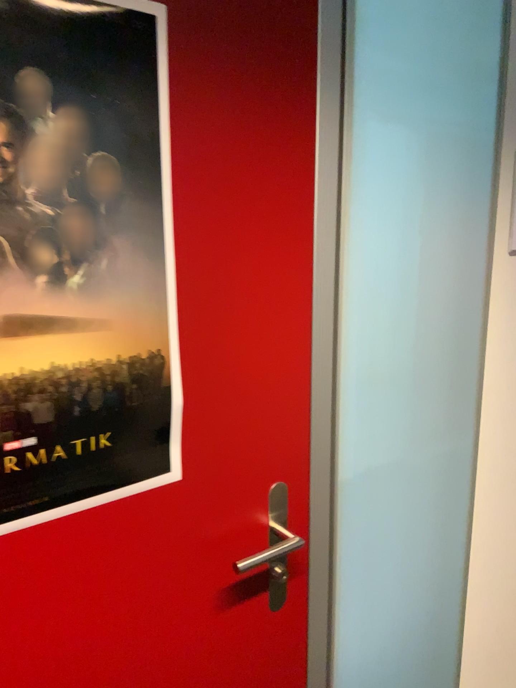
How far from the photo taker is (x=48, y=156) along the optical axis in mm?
636

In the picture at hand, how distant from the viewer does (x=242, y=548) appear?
929 millimetres

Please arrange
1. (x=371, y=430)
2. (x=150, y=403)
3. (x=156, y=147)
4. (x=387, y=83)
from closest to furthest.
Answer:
(x=156, y=147)
(x=150, y=403)
(x=387, y=83)
(x=371, y=430)

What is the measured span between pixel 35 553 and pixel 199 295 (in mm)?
391

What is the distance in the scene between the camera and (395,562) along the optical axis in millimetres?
1218

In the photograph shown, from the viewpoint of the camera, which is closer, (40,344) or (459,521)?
(40,344)

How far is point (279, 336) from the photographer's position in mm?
910

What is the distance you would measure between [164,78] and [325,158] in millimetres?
302

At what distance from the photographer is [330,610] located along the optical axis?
3.62 ft

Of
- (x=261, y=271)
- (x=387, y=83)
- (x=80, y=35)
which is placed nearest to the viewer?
(x=80, y=35)

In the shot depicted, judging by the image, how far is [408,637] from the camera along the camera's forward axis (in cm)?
129

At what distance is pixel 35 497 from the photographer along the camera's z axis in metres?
0.69

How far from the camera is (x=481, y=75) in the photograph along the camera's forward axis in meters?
1.17

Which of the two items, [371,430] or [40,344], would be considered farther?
[371,430]

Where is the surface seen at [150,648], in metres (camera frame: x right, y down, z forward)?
(-0.16, 0.46, 0.85)

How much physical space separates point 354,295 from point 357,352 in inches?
4.1

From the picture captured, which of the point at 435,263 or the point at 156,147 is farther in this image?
the point at 435,263

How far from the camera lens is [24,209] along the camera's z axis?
628 mm

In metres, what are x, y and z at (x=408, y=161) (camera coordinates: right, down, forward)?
(0.28, -0.32, 1.05)

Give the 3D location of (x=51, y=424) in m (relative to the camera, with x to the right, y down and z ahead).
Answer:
(-0.25, 0.11, 0.69)

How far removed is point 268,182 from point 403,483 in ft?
2.28

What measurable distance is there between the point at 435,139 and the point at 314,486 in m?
0.69

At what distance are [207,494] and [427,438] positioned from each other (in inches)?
22.3
